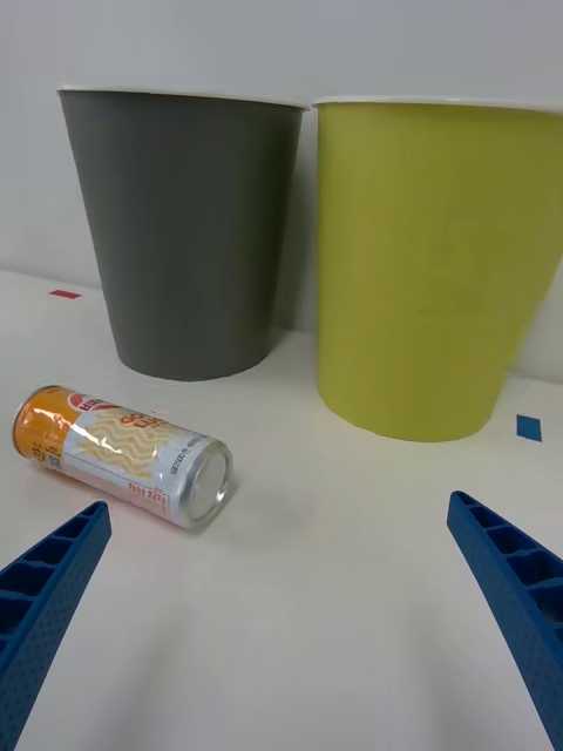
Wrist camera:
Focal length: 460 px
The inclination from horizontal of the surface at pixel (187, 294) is 86°.
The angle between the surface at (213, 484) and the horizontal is 89°.
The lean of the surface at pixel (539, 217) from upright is 6°.
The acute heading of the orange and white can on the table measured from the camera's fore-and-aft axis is 74°.
